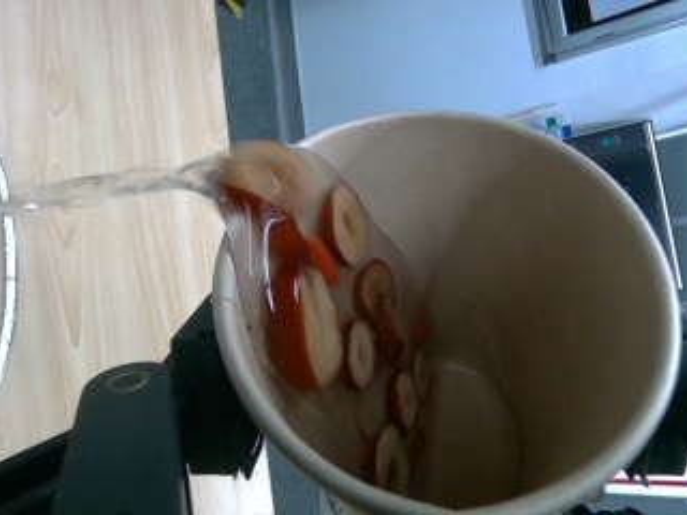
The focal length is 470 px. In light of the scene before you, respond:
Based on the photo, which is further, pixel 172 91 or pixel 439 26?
pixel 439 26

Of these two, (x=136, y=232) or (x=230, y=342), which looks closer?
(x=230, y=342)

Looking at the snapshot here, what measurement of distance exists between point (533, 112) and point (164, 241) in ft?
4.176

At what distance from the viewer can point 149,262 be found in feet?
1.355

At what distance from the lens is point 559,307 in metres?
0.095

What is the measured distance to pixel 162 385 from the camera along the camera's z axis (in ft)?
0.222

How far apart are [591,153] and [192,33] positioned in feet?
5.105

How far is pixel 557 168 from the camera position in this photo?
88mm

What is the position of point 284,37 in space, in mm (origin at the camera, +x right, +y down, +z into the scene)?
(-215, -816, 1745)

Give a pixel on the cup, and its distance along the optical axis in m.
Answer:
(529,301), 0.108 m

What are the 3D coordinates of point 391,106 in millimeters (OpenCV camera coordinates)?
(164, -506, 1551)

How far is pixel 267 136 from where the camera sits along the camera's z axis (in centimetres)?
162.1

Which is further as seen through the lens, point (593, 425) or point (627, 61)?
point (627, 61)

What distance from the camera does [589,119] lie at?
1487 mm

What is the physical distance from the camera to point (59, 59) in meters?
0.372

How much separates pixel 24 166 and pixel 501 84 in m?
1.346

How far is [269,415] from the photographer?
2.49 inches

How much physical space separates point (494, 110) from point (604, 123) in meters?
0.461
